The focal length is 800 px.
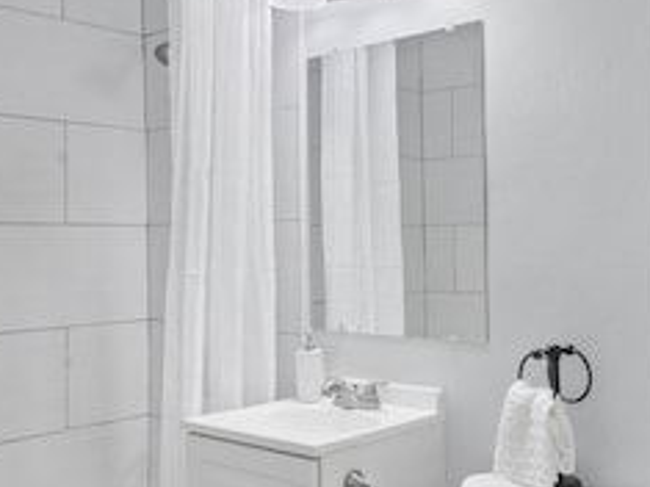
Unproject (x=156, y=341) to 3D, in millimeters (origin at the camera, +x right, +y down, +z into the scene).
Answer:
(-560, 339, 2898)

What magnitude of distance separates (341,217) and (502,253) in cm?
54

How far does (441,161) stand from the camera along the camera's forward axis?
2023mm

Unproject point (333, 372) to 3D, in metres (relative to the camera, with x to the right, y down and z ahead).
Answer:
(0.04, 0.37, 2.31)

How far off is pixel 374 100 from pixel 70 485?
1561 millimetres

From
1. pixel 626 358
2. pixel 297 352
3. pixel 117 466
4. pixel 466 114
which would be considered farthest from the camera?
pixel 117 466

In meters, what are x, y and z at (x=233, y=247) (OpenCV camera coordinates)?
(-0.23, 0.01, 2.22)

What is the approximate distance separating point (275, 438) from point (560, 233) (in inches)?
31.4

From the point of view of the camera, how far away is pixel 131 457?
2837mm

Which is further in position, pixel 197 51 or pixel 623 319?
pixel 197 51

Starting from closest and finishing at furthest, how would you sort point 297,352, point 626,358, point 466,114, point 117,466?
point 626,358 < point 466,114 < point 297,352 < point 117,466

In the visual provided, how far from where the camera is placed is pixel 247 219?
2.25 metres

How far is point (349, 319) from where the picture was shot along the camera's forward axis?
7.35ft

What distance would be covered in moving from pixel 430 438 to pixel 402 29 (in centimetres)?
106

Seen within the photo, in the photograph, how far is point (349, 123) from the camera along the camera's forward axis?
88.5 inches

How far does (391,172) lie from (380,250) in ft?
0.69

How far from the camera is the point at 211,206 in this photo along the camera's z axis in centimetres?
223

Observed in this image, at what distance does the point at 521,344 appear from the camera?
72.8 inches

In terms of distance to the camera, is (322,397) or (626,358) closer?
(626,358)

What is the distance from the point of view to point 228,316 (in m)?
2.24

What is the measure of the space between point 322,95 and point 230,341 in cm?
74

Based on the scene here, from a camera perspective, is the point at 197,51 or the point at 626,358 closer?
the point at 626,358

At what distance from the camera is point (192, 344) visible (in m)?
2.22
